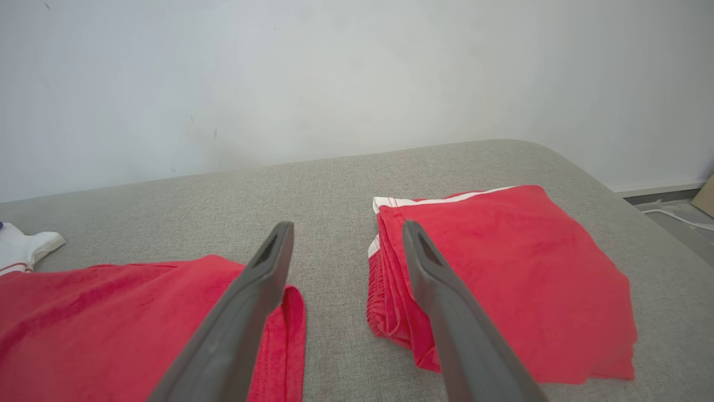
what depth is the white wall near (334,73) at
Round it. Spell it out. forty-eight centimetres
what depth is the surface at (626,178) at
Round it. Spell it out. sixty-seven centimetres
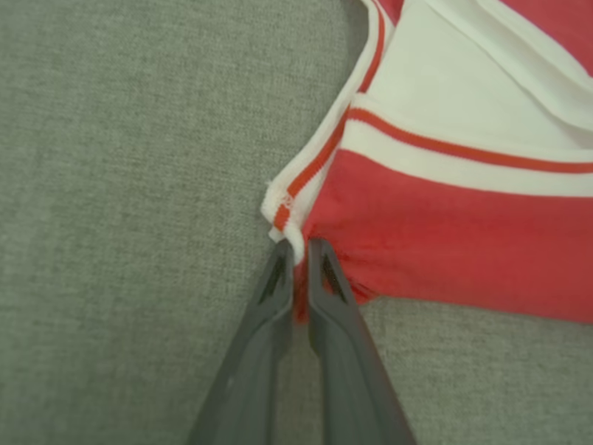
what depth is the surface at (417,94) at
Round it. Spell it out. twelve centimetres
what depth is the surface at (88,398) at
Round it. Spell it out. eight centimetres
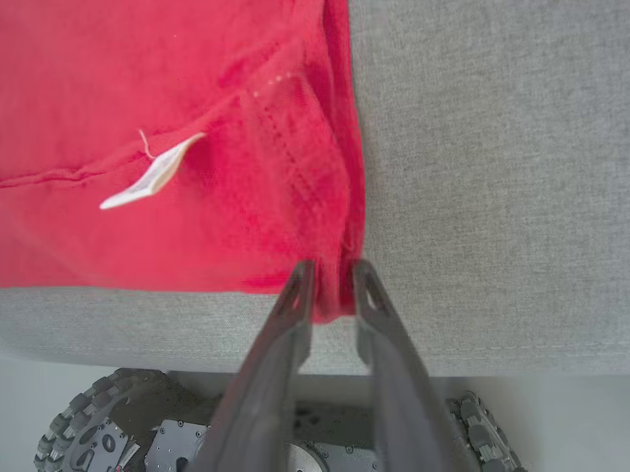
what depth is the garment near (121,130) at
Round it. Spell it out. fifteen centimetres
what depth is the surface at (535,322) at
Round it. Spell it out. twelve centimetres
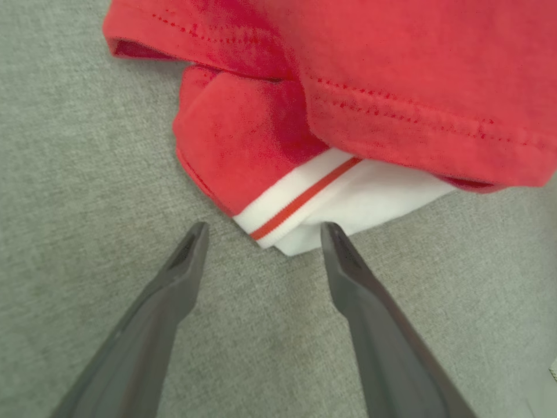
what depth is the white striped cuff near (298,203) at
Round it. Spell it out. ten centimetres
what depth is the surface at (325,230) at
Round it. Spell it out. ten centimetres
